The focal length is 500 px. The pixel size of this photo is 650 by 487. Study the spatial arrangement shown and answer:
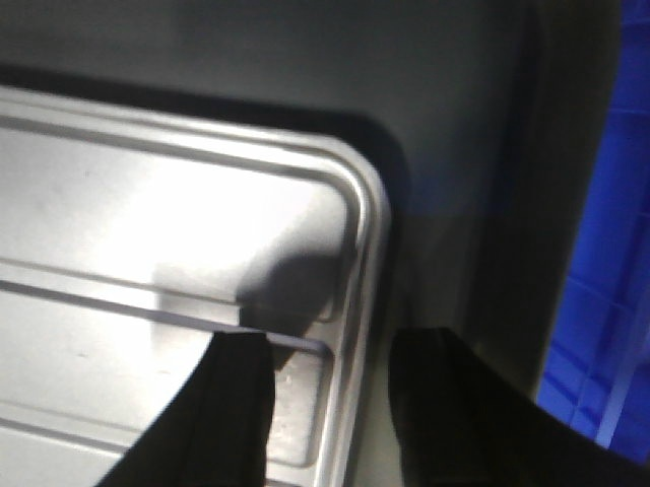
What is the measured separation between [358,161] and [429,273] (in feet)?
0.112

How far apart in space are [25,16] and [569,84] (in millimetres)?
127

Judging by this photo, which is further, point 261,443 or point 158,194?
point 158,194

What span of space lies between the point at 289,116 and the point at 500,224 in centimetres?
5.7

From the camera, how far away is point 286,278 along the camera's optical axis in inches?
5.07

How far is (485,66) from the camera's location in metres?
0.116

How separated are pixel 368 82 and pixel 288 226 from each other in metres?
0.040

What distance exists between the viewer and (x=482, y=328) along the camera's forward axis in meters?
0.127

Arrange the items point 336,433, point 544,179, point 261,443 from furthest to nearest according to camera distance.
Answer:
point 336,433 → point 544,179 → point 261,443

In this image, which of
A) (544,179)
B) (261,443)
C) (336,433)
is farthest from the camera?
(336,433)

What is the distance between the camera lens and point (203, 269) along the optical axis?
0.131 m

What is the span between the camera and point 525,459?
0.228ft

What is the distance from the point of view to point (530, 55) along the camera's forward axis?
0.115 m

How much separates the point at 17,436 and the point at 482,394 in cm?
13.7

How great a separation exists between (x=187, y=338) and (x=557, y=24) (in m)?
0.117

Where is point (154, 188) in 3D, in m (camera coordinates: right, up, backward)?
(-0.043, 0.010, -0.127)

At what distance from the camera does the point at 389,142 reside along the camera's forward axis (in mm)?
122

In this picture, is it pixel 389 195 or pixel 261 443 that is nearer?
pixel 261 443

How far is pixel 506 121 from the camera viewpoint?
11.9 centimetres

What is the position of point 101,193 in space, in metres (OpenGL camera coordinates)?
(-0.057, 0.009, -0.129)

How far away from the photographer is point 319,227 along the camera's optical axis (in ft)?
0.410

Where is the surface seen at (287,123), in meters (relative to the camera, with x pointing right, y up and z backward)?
(-0.009, 0.025, -0.123)
